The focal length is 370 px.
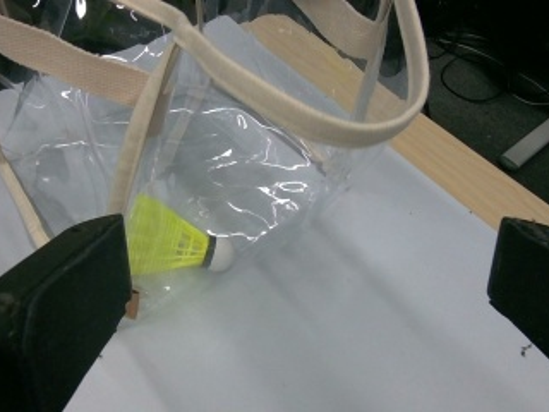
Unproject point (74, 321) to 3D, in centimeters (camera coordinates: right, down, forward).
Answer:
(-3.6, 2.1, 6.7)

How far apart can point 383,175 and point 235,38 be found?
26.6cm

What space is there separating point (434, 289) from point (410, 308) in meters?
0.03

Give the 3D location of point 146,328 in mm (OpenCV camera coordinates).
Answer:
(-92, 89, 269)

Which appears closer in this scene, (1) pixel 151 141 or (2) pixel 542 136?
(1) pixel 151 141

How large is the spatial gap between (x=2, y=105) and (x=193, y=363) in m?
0.27

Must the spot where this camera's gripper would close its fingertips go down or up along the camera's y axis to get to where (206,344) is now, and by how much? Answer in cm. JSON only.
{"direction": "down", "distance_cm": 9.0}

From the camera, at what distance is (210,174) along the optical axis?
0.35 m

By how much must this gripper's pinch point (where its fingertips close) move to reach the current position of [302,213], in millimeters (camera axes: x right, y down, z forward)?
(16, -2, 223)

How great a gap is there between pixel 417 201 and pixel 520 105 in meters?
1.40

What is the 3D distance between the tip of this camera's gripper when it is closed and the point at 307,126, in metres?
0.04

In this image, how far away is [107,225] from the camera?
0.08 m

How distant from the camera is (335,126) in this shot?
12.0cm

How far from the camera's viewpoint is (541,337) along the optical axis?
0.255 feet

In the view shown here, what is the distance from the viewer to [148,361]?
0.26 metres

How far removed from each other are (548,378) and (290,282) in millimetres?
200

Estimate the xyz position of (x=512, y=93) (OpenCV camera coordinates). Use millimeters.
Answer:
(940, -444, 1456)

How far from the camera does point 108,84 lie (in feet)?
0.68

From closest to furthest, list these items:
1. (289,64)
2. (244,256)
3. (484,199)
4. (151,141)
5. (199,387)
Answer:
(151,141) < (199,387) < (244,256) < (484,199) < (289,64)

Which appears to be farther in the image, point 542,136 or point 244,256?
point 542,136

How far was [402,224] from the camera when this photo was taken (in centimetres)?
33.5

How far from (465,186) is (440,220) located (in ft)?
0.27

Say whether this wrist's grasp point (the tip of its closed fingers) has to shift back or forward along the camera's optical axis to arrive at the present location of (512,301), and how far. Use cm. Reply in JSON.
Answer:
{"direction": "back", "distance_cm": 2.7}

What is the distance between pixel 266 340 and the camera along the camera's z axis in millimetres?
270

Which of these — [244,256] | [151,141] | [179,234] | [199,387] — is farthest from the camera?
[244,256]

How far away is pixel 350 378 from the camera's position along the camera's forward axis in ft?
0.85

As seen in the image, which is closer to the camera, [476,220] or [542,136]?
[476,220]
